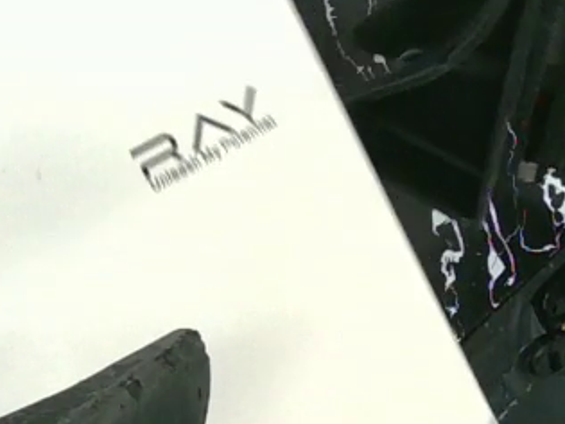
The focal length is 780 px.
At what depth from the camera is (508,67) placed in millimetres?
232

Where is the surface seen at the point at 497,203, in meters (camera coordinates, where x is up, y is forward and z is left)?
(0.005, 0.474, -0.135)

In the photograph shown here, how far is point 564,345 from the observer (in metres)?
0.515

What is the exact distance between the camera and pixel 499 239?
1.570ft

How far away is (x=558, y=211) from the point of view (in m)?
0.513

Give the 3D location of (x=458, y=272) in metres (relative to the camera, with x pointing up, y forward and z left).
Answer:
(-0.036, 0.458, -0.106)

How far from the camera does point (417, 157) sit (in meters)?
0.281

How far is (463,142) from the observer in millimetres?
265

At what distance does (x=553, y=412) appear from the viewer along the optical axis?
522 mm

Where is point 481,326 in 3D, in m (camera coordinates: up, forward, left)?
(-0.072, 0.473, -0.125)

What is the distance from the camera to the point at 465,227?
45.8cm

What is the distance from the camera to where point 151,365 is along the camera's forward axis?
0.126 metres
